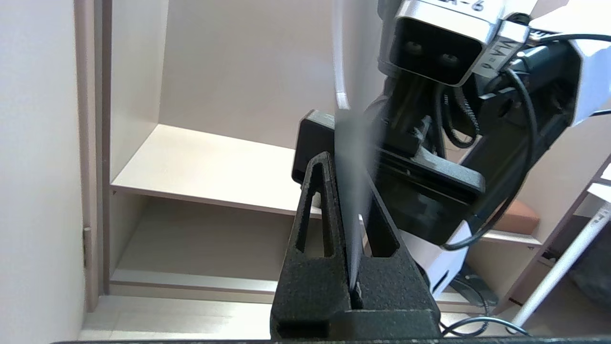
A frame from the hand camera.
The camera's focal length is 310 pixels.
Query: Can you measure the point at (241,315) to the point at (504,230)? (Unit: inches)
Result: 41.1
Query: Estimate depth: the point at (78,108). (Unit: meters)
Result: 0.624
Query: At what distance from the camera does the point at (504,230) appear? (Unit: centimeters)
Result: 121.8
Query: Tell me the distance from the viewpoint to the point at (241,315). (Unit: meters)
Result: 1.008
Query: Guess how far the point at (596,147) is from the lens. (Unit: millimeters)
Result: 1049
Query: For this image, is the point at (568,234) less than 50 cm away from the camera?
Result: Nope.
